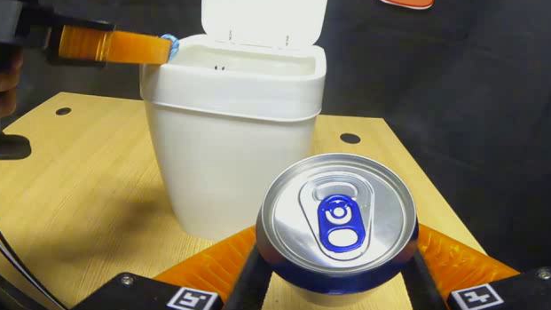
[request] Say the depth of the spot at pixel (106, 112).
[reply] roughly 27.4 inches
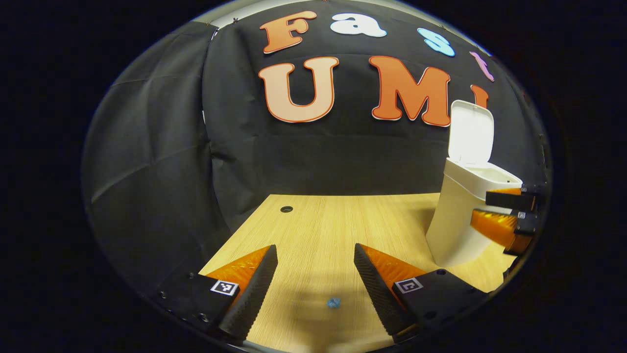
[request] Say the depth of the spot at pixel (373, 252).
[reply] roughly 4.8 inches
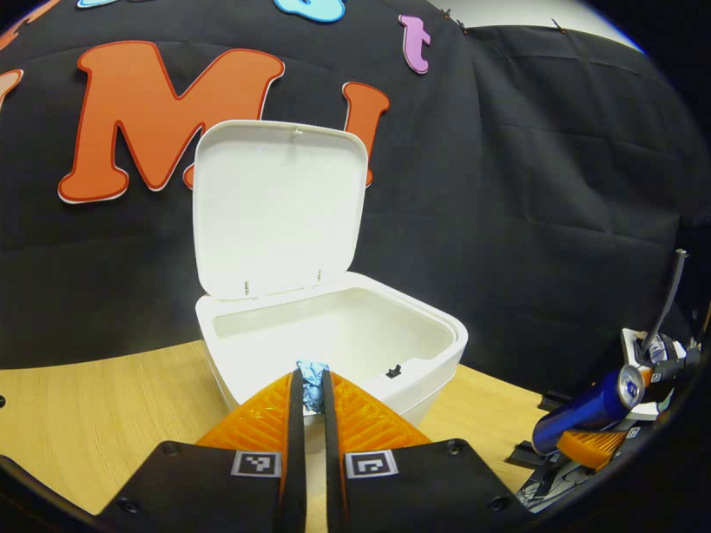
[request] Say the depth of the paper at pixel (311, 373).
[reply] roughly 5.8 inches
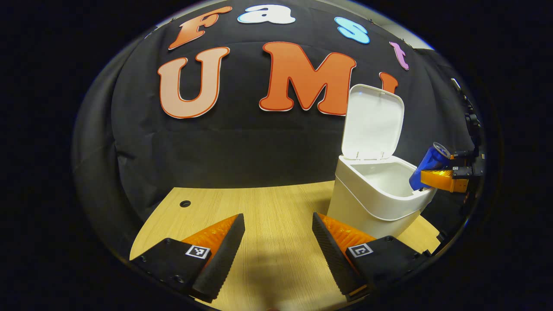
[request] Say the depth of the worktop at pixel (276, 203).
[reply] roughly 21.6 inches
